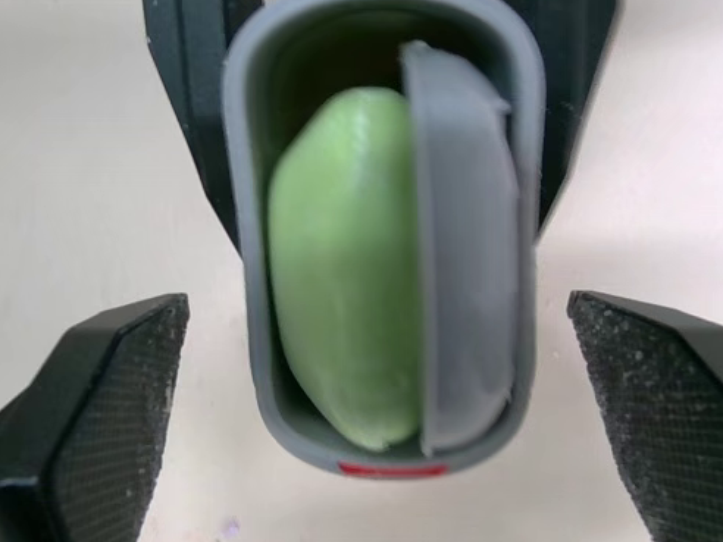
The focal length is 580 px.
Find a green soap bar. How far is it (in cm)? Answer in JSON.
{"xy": [341, 196], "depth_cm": 6.3}
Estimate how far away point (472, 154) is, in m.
0.061
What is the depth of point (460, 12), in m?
0.069
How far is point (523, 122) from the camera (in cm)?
6.8
